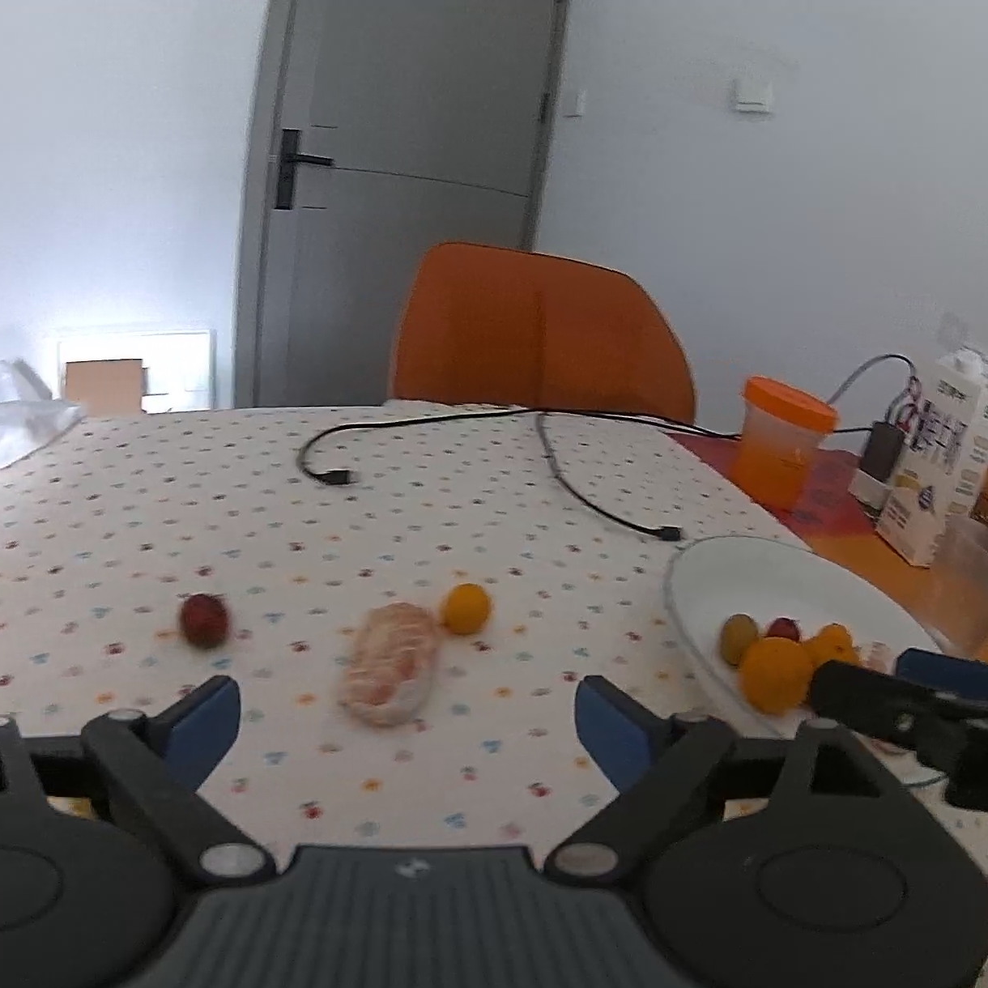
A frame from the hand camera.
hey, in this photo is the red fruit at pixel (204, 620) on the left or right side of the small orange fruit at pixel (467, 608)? Left.
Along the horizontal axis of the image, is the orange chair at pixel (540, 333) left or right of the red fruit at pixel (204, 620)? Right.
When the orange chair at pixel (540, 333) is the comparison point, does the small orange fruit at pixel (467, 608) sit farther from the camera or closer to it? Closer.
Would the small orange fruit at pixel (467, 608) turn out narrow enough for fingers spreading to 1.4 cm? No.
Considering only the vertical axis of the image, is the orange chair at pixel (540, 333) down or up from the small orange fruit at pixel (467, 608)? Up.
